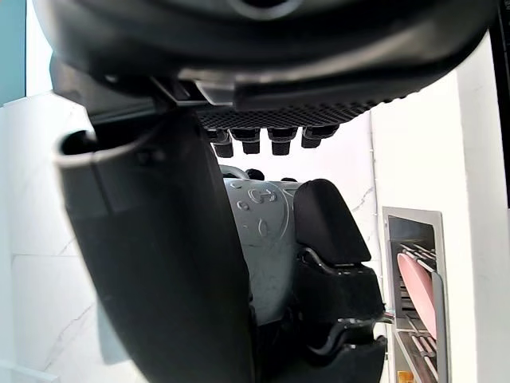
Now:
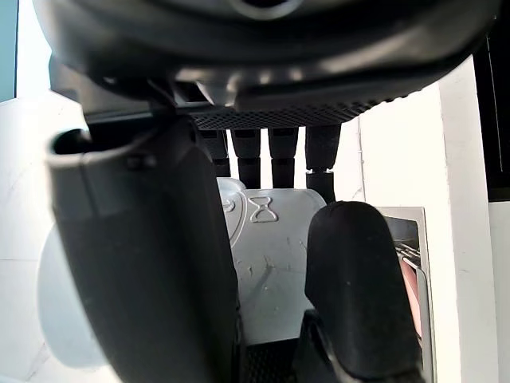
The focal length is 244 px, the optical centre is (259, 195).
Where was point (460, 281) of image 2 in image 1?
[478, 287]
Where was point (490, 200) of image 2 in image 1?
[509, 207]
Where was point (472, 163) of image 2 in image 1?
[492, 170]
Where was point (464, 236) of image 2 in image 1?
[483, 243]
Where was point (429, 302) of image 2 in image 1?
[445, 307]
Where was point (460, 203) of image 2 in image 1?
[480, 209]
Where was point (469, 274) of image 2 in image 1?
[487, 280]
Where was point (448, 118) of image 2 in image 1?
[469, 124]
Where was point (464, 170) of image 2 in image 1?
[485, 177]
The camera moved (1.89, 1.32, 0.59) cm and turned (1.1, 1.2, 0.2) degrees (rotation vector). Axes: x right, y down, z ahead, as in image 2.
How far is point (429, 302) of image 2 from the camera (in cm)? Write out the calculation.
Same point in image 1: (445, 307)
Lens distortion: small
With the camera's turn undone = (445, 307) rotated by (-1.1, -1.2, -0.2) degrees = (439, 310)
Parallax in x = 439 − 429 = 10 px
Pixels from centre = 439 − 259 = 180 px
Depth = (focal length × move right − pixels from centre × move ahead) ÷ parallax = (244 × 1.89 − 180 × 0.59) ÷ 10 = (461.16 − 106.2) ÷ 10 = 354.96 ÷ 10 = 35.5 cm
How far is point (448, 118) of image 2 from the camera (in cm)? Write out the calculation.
Same point in image 1: (469, 124)
Lens distortion: small
With the camera's turn undone = (469, 124) rotated by (-1.1, -1.2, -0.2) degrees = (459, 130)
Parallax in y = 130 − 118 = 12 px
Pixels from centre = 130 − 195 = -65 px
Depth = (focal length × move down − pixels from centre × move ahead) ÷ parallax = (244 × 1.32 − (-65) × 0.59) ÷ 12 = (322.08 − (-38.35)) ÷ 12 = 360.43 ÷ 12 = 30.0 cm
